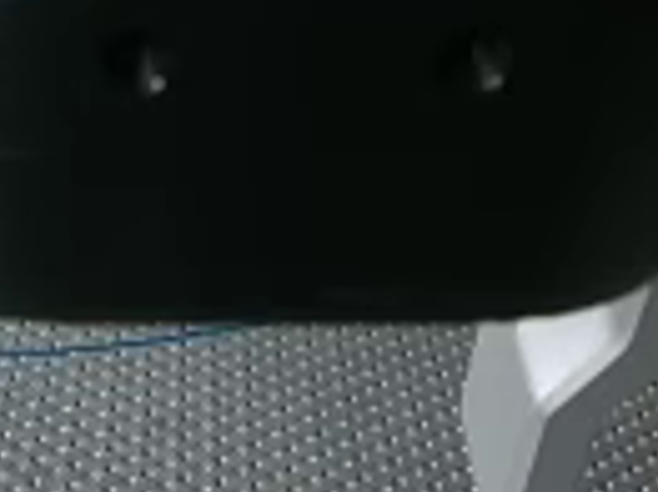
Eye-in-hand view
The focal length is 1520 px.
The distance between the lens and the spot at (243, 419) is 87.2 centimetres.
The camera is separated from the spot at (449, 419) by 91.3 centimetres.
The estimated depth of the spot at (37, 459) from the camera is 80.0 centimetres.
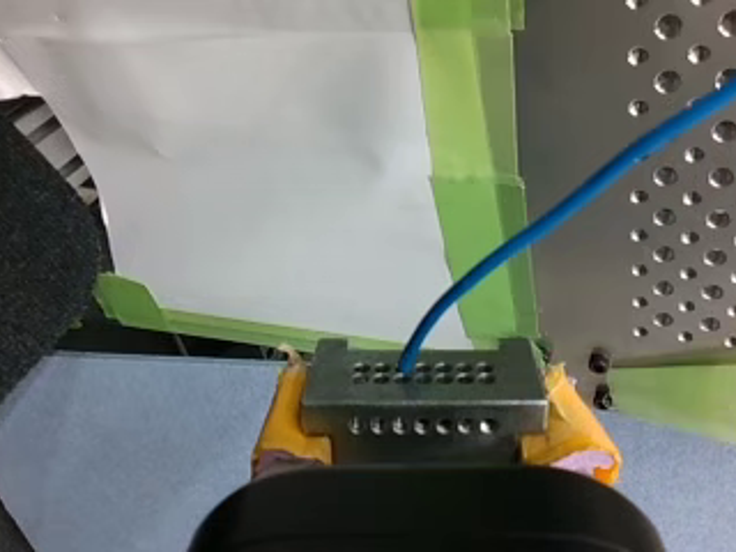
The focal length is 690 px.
The distance between the lens and the spot at (373, 219) is 35.4 centimetres.
The camera is separated from the spot at (601, 277) by 31.7 centimetres.
The estimated depth of the spot at (24, 178) from the camera is 45.1 centimetres.
